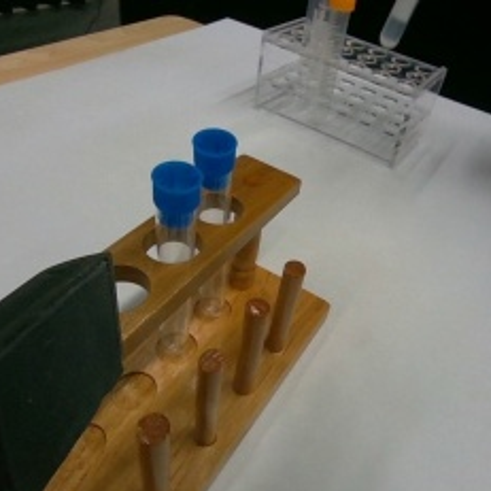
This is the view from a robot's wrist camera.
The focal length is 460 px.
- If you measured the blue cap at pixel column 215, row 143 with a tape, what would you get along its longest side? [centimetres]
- About 2.3cm
